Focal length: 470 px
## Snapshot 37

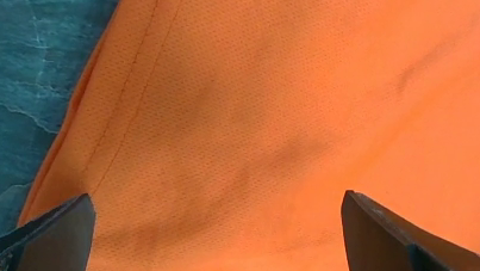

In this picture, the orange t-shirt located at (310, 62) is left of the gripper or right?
Right.
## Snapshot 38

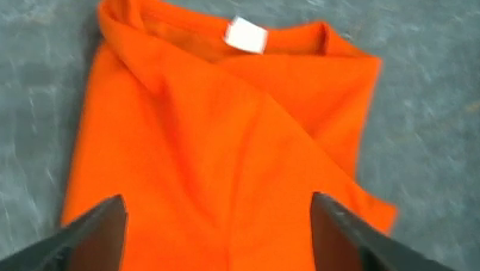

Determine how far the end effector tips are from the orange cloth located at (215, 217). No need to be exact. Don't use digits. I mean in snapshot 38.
Five inches.
